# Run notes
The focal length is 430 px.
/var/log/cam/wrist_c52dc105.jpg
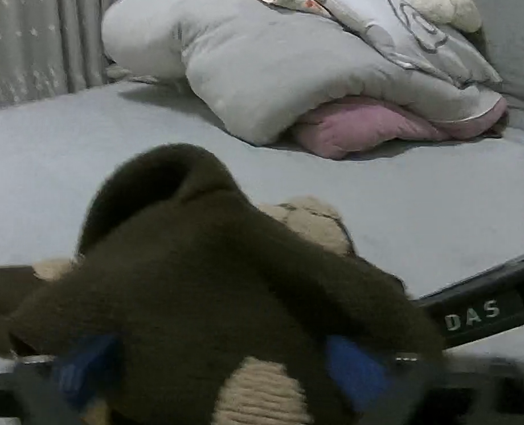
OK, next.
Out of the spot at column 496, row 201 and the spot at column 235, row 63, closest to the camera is the spot at column 496, row 201.
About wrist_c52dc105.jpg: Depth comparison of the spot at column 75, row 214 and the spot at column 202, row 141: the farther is the spot at column 202, row 141.
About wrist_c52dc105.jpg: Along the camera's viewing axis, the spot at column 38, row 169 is 60.1cm out.
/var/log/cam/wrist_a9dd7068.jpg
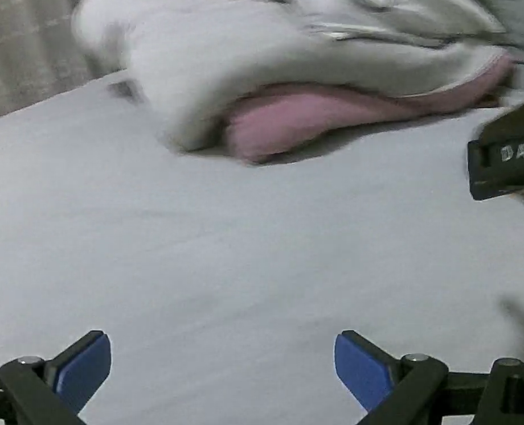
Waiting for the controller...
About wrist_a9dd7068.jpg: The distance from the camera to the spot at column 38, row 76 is 200.4cm.
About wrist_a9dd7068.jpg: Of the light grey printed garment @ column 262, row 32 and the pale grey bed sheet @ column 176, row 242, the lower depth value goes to the pale grey bed sheet.
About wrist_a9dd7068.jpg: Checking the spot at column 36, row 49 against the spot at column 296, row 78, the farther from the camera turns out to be the spot at column 36, row 49.
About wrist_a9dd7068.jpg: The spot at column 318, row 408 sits 24.6cm from the camera.
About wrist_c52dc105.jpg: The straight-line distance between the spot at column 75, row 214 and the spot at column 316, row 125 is 36.6cm.
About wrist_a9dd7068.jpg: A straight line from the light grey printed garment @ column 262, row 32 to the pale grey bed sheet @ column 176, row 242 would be 30.2cm long.
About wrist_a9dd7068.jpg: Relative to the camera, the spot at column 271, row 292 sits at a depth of 34.6cm.
